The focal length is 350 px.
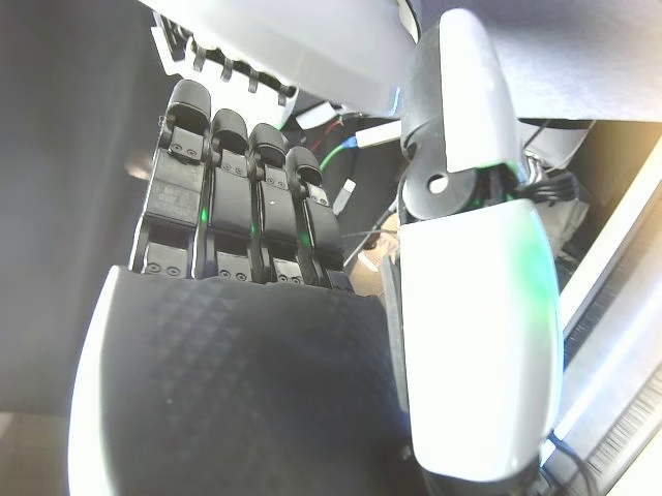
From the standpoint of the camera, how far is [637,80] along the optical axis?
19.3cm

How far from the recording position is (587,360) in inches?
15.46

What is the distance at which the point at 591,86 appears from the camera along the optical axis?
0.220m
